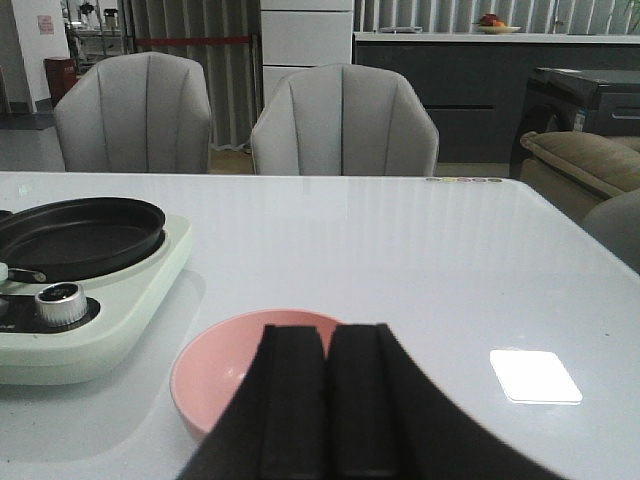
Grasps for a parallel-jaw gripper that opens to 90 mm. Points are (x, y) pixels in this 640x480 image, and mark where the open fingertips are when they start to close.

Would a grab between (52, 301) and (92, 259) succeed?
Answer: No

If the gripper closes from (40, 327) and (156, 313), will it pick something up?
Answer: No

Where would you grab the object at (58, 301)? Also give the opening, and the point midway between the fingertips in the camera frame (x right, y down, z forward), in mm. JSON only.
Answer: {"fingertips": [[19, 320], [102, 301]], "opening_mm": 56, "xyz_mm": [-190, 62, 371]}

